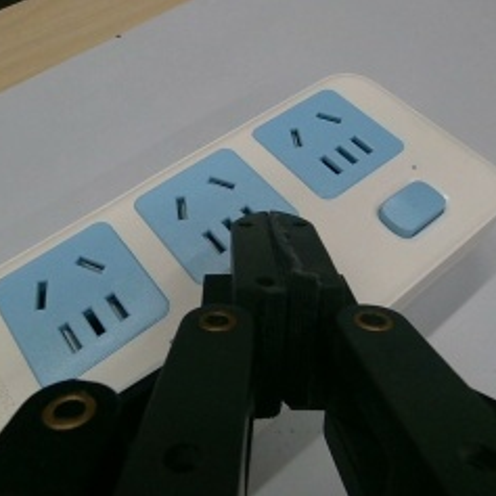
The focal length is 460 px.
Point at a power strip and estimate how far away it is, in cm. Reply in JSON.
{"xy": [342, 160], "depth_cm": 13.3}
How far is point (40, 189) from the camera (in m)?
0.167
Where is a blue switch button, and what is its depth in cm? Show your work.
Position in the image: (413, 206)
Edge pixels: (397, 193), (428, 224)
Apparent size = sqrt((428 - 397)**2 + (224 - 193)**2) = 44 px
Physical size ~ 1.2 cm
Depth = focal length * physical size / apparent size = 460 * 1.2 / 44 = 12.5 cm
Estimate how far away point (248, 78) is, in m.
0.197
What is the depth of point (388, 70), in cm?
19.9
